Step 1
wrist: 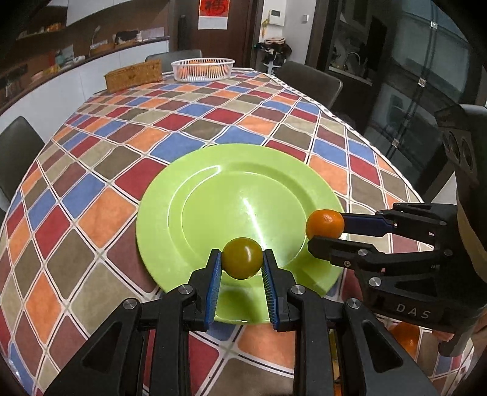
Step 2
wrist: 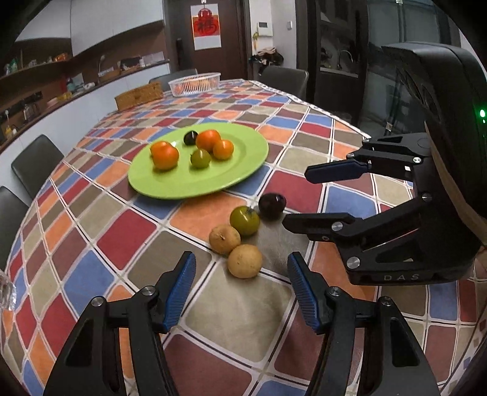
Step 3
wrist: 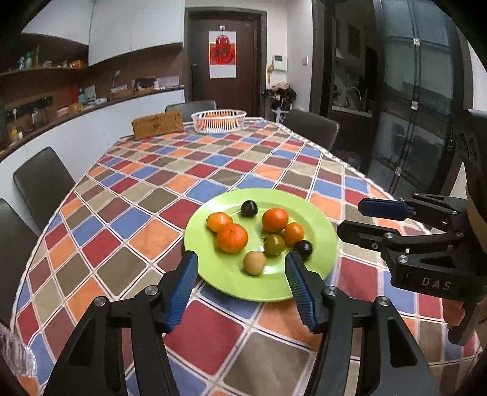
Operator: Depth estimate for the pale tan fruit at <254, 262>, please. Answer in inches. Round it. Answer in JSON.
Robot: {"answer_in": 8}
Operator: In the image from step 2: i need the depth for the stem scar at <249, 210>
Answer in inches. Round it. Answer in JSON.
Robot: {"answer_in": 7}
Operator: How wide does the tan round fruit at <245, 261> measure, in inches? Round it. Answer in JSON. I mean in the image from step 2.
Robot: {"answer_in": 1}
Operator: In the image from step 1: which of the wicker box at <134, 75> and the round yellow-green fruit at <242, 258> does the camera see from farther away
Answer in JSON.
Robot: {"answer": "wicker box"}
